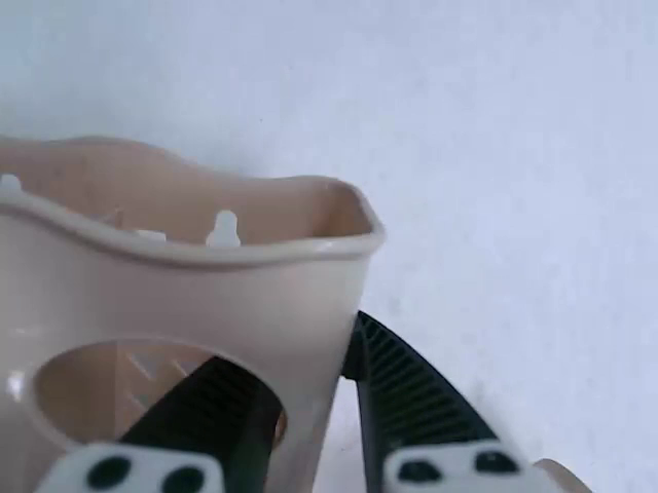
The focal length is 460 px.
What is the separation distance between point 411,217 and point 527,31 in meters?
0.117

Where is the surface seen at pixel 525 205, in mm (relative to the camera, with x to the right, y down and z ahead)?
(92, -20, 231)

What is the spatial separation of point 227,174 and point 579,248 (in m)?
0.173

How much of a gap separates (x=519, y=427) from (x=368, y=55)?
0.653 feet

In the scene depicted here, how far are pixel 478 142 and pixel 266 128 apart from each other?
11.0 cm

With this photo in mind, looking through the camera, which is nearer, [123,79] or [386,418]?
[386,418]

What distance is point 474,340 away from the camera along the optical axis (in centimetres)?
22.0

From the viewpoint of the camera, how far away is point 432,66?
0.245 meters

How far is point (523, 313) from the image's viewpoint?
221 millimetres

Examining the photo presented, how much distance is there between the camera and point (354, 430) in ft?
0.688

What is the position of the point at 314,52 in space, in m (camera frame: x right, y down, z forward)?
(-0.014, -0.105, 0.250)

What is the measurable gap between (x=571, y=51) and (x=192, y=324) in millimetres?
237

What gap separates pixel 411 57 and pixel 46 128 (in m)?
0.200

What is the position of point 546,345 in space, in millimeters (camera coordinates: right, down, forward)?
(97, 46, 218)

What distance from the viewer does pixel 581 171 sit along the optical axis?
232 millimetres

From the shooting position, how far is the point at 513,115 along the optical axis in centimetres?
23.9

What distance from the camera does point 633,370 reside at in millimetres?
215

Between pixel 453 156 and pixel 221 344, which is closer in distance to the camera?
pixel 221 344

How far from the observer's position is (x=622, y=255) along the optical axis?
0.737 feet

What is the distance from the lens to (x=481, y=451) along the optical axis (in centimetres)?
7.9

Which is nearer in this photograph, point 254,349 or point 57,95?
point 254,349
